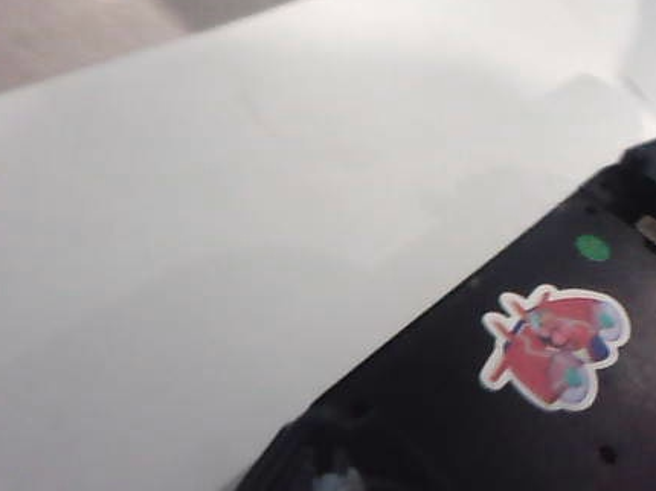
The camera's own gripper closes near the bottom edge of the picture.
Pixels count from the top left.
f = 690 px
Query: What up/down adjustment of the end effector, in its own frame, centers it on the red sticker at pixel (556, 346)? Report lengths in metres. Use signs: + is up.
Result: -0.044
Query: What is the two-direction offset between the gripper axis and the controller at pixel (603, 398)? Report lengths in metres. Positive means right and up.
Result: +0.064, -0.052
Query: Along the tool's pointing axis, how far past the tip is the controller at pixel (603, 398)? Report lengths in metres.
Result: 0.068
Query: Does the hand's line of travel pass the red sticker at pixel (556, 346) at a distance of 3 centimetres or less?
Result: no
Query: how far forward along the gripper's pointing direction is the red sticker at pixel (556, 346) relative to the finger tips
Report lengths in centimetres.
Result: 7.8
